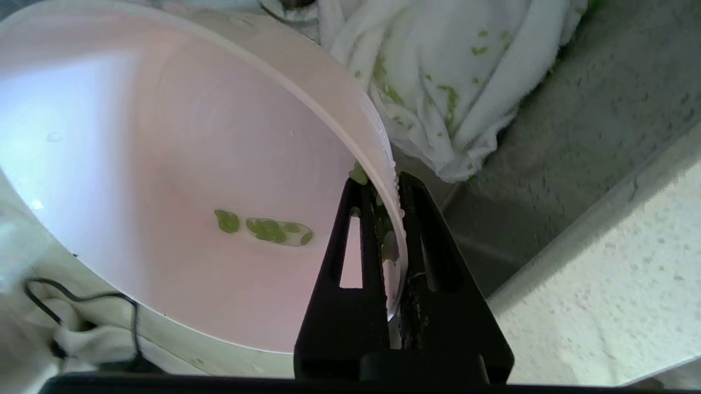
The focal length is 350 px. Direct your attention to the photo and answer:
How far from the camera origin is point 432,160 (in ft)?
1.320

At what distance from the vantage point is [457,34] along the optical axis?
32.2 cm

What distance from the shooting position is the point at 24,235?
40.1cm

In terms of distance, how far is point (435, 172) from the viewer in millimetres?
422

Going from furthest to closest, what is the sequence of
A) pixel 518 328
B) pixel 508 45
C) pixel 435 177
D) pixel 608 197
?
1. pixel 435 177
2. pixel 508 45
3. pixel 518 328
4. pixel 608 197

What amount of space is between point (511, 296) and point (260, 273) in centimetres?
15.9

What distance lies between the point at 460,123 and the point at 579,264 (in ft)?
0.702

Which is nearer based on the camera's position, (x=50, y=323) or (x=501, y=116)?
(x=501, y=116)

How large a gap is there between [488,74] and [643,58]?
0.140 m

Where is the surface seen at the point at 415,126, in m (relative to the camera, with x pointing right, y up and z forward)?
(0.069, 0.078, 0.393)

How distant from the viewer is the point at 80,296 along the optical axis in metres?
0.480

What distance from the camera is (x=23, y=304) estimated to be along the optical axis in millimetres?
502

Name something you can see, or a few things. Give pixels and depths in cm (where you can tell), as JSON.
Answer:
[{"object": "white cloth", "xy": [437, 71], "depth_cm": 34.7}, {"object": "tilted pink bowl", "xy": [164, 180]}]

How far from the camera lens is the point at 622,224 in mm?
171

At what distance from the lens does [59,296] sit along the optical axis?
0.490 metres

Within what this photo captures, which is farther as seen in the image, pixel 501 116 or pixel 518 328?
pixel 501 116

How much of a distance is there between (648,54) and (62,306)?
694 millimetres

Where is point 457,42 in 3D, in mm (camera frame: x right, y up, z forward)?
(96, 141, 326)
